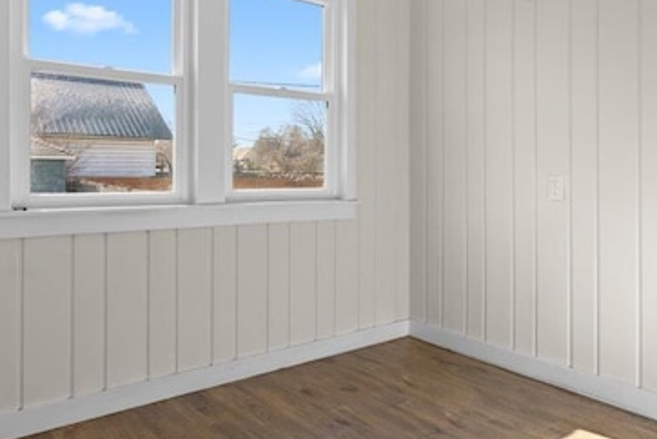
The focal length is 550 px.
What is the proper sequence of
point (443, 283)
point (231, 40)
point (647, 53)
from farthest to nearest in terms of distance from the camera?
1. point (443, 283)
2. point (231, 40)
3. point (647, 53)

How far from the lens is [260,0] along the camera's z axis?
126 inches

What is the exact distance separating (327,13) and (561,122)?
5.32 feet

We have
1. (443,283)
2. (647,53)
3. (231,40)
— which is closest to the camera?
(647,53)

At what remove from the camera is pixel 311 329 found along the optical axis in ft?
11.3

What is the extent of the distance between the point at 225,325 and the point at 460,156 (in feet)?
5.78

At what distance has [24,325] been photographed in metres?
2.46

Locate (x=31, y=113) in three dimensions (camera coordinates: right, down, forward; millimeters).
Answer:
(-1349, -489, 2494)

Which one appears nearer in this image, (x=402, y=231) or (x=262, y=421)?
(x=262, y=421)

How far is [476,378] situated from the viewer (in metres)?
3.12

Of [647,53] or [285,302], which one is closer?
[647,53]

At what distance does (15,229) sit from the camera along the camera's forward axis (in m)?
2.39

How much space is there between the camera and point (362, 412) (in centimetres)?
272

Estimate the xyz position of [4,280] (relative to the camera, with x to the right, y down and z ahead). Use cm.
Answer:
(-138, 25, 240)

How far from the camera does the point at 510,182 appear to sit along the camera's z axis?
3.17 meters

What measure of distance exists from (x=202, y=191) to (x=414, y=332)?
1850 millimetres

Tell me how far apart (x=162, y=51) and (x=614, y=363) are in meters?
2.81

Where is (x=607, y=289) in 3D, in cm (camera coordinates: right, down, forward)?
(141, 35, 276)

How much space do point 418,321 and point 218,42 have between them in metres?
2.27

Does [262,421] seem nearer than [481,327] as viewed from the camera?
Yes

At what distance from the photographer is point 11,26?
2375 millimetres

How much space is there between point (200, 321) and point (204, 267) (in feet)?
0.95

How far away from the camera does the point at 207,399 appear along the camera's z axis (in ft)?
9.43
